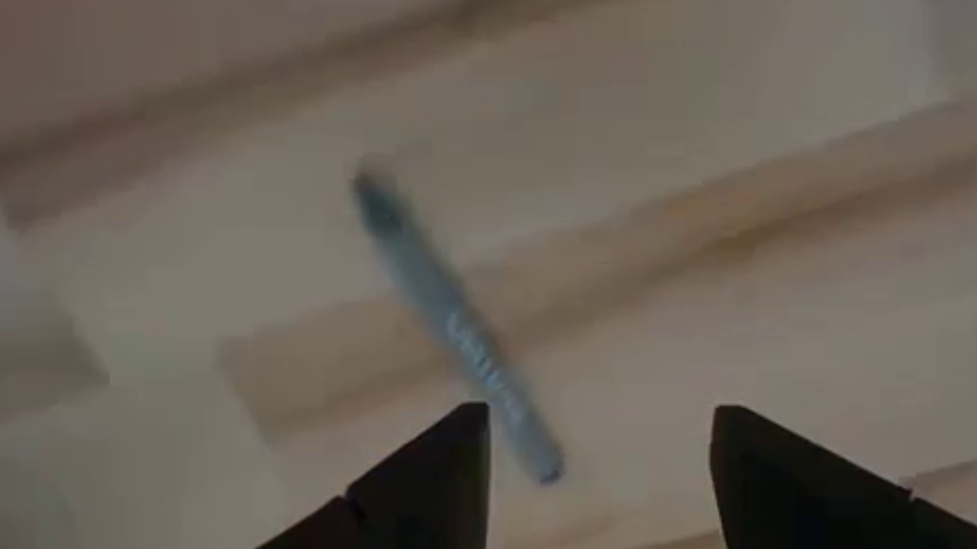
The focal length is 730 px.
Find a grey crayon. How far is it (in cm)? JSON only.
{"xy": [458, 328], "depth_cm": 17.2}
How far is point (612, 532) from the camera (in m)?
0.199
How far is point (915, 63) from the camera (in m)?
0.149
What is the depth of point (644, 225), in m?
0.164
